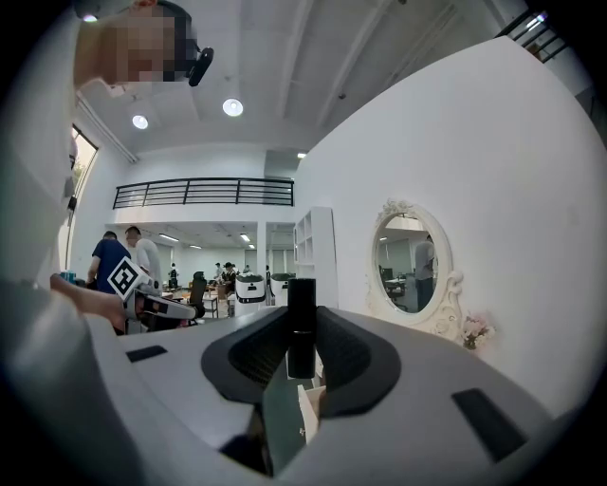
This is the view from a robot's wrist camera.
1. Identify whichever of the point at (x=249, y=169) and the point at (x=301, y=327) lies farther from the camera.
point at (x=249, y=169)
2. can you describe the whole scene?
it's a wide, distorted view of a high-ceilinged white room, with a grey and black gripper in front. a person with something strapped to their head leans in at the upper left, and a white-framed mirror with pink flowers beside it is on the right. further back there are more people, a white shelf unit and a balcony with a black railing.
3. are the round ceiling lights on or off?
they're on
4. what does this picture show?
a fisheye view from a gripper holding a slim black object, in a bright white room with an ornate mirror on the right and people in the background.
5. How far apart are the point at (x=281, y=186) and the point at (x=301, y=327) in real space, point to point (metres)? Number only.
4.23
